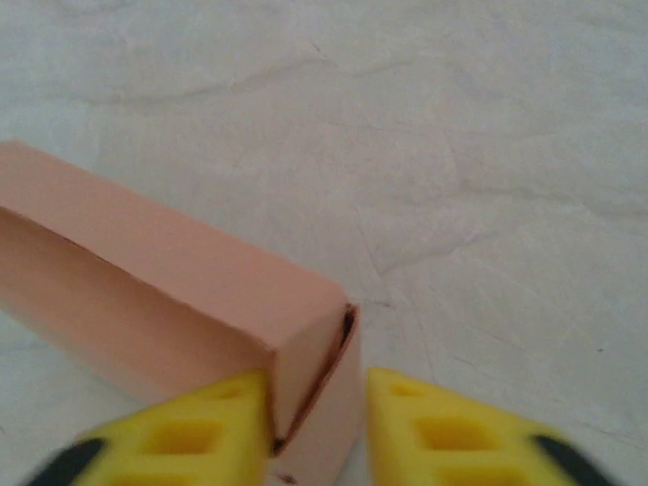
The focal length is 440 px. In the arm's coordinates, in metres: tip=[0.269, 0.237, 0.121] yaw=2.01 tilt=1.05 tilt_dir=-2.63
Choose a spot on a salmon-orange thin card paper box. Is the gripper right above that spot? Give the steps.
Salmon-orange thin card paper box: at (45, 224)
Where the gripper would land: (323, 405)
Error right in the picture ≈ -0.070 m
Error up in the picture ≈ 0.042 m
Picture right, in the arm's axes = (cos(yaw), sin(yaw)) = (cos(2.01), sin(2.01)) = (-0.425, 0.905)
Picture up, in the arm's axes = (-sin(yaw), cos(yaw)) = (-0.905, -0.425)
Move = error right × picture right + error up × picture up = -0.070 × (-0.425, 0.905) + 0.042 × (-0.905, -0.425) = (-0.008, -0.081) m
Goal = tip + move = (0.269, 0.237) + (-0.008, -0.081) = (0.261, 0.156) m
Distance to move = √((-0.008)² + (-0.081)²) = 0.081 m
Lined up (within 0.02 m)? 0.081 ≥ 0.02, so no
